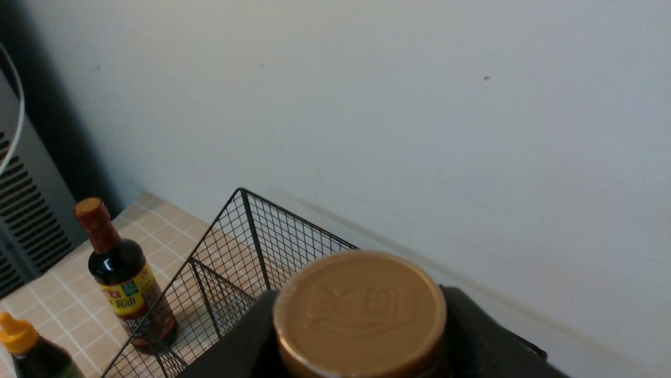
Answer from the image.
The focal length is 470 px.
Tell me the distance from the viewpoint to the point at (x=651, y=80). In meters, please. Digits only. 0.307
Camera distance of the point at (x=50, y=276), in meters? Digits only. 0.834
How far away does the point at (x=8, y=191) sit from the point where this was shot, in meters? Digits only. 0.938
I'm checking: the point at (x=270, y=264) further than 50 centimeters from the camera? Yes
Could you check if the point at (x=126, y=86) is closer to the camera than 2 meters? Yes
